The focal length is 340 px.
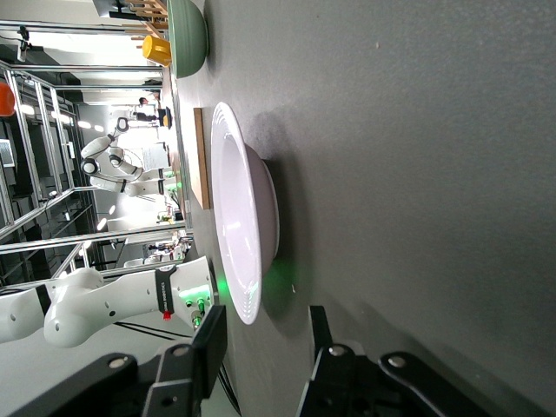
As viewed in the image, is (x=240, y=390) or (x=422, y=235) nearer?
(x=422, y=235)

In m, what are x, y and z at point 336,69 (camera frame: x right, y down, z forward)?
(0.030, -0.076, 0.181)

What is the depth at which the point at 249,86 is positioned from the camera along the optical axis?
1.128 feet

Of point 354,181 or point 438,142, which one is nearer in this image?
point 438,142

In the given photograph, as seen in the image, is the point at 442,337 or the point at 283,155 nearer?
the point at 442,337

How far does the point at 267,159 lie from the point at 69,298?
72.1cm

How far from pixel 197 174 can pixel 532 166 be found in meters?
0.80

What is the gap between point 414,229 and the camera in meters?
0.14

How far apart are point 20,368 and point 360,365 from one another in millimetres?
1063

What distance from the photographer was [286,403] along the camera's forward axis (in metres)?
0.35

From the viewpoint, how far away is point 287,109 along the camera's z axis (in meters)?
0.25

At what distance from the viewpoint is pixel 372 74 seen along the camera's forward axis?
15.2cm

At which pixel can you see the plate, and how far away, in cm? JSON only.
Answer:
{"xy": [239, 217], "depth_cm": 39.4}

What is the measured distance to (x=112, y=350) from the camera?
913 mm

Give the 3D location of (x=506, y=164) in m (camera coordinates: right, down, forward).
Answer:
(0.067, -0.013, 0.098)

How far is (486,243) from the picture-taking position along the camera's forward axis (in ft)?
0.35

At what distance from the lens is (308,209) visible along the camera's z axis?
235mm

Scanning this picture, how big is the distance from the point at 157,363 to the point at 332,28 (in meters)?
0.18
